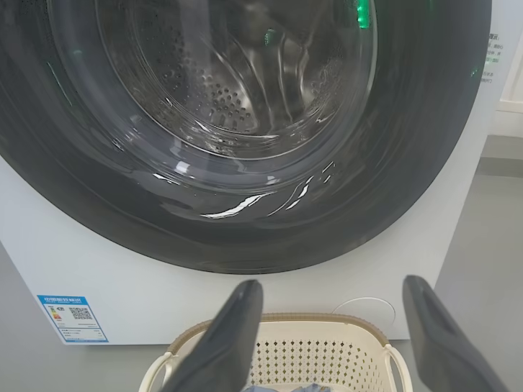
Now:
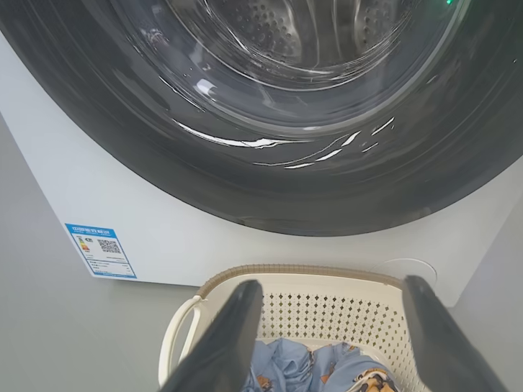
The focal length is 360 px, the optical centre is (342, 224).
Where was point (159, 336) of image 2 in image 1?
out of view
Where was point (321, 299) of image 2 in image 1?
[288, 344]
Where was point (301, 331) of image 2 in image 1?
[272, 377]
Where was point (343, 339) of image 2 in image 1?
[313, 381]
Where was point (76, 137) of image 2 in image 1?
[49, 213]
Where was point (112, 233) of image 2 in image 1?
[84, 300]
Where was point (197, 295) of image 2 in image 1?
[168, 351]
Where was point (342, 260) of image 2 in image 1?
[306, 305]
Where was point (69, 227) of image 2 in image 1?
[41, 298]
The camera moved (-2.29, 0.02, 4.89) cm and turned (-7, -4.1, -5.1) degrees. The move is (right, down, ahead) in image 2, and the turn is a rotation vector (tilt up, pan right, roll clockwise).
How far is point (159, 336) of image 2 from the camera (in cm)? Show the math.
Same point in image 1: out of view, so can't triangulate
Estimated depth ~ 49.9 cm
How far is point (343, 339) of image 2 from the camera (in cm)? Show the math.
Same point in image 1: (313, 381)
Lens distortion: small
With the camera's turn undone = (313, 381) rotated by (7, 4.1, 5.1) degrees = (328, 329)
Parallax in x = 328 - 343 = -15 px
Pixels from centre = 328 - 342 = -14 px
Depth = (focal length * move right - pixels from centre * move ahead) / parallax = (360 * (-2.29) - (-14) * 4.89) / (-15) = (-824.4 - (-68.46)) / (-15) = -755.94 / (-15) = 50.4 cm
